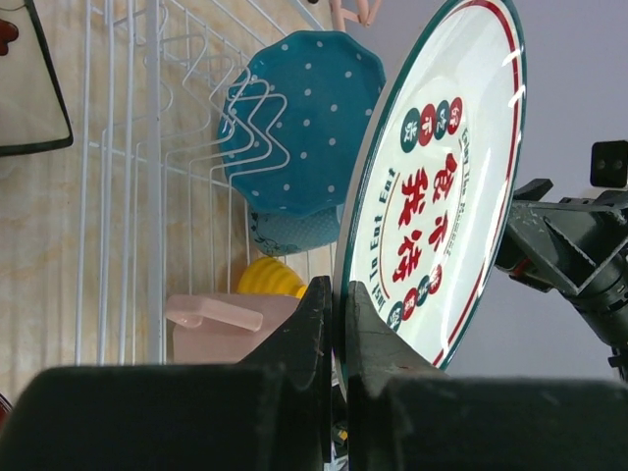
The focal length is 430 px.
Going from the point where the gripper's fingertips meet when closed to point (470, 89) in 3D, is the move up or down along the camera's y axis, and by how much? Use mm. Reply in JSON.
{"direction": "up", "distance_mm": 90}

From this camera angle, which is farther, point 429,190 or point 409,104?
point 429,190

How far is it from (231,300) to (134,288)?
83mm

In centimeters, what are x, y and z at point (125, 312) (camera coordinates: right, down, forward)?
(-15.6, 6.4, 35.8)

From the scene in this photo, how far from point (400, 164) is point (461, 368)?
81.1 cm

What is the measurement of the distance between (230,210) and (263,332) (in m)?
0.200

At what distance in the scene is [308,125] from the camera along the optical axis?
0.439 m

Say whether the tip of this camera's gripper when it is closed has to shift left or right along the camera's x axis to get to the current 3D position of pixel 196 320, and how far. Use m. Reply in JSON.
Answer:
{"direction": "left", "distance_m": 0.100}

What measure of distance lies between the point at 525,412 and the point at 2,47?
36.3 centimetres

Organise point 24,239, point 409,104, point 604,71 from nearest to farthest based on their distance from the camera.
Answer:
1. point 409,104
2. point 24,239
3. point 604,71

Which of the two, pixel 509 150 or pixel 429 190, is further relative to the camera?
pixel 509 150

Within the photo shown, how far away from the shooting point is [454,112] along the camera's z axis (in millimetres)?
200

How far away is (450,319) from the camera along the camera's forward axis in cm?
26.1

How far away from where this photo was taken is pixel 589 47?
0.703 metres

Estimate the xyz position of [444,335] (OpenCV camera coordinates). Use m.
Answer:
(0.080, 0.061, 0.255)

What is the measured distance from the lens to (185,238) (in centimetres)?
42.9

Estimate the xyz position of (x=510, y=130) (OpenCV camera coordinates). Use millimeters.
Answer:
(117, -62, 245)

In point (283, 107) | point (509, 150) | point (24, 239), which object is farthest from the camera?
point (283, 107)

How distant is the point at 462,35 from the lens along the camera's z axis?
166 mm

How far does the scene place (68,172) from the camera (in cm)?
33.2

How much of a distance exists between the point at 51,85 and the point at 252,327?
0.224 meters

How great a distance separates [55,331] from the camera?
0.309 metres

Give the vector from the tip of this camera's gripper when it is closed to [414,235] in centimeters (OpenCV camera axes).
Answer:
(4.1, -2.0, 5.7)

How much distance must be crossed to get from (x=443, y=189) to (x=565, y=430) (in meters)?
0.201

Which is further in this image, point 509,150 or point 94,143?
point 94,143

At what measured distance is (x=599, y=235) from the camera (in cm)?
29.1

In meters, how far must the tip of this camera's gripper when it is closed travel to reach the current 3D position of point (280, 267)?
0.335
